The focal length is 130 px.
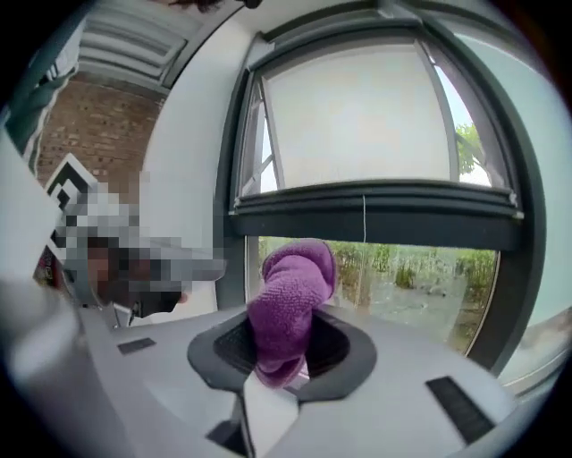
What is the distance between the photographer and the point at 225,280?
0.46 metres

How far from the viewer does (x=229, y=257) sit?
471 millimetres

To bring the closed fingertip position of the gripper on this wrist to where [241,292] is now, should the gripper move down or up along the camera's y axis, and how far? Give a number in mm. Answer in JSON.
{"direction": "down", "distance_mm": 197}

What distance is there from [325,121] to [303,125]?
0.328ft

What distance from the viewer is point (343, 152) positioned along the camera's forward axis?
1.461ft

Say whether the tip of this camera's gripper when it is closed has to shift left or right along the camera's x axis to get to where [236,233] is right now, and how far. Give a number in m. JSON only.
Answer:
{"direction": "left", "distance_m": 0.171}

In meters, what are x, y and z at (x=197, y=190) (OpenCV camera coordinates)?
(-0.286, -0.138, 0.385)

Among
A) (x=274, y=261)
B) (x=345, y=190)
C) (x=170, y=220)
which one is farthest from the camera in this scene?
(x=170, y=220)

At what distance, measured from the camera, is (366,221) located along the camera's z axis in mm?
246

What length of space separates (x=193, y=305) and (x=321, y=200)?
526 mm

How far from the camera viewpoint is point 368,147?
0.39 metres

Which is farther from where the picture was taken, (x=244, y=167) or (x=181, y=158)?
(x=244, y=167)

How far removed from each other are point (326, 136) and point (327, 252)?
54.8cm

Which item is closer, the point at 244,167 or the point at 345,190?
the point at 345,190

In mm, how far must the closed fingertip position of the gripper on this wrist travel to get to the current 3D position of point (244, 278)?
469

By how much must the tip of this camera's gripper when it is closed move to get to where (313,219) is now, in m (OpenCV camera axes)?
(0.071, -0.082, 0.200)

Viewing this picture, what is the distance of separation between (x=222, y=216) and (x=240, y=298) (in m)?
0.34

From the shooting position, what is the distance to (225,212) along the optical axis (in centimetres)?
45.1

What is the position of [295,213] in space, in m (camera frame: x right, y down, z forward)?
(0.024, -0.047, 0.330)

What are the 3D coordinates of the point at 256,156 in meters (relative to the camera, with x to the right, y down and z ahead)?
(-0.125, -0.331, 0.534)

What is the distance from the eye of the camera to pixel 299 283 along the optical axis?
7.7 centimetres

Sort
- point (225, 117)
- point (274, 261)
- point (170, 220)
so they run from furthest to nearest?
point (225, 117), point (170, 220), point (274, 261)

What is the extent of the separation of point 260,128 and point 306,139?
22.0 cm

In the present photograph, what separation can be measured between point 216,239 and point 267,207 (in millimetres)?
229

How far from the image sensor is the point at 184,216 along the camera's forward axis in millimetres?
358

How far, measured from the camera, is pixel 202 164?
384mm

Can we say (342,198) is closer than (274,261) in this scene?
No
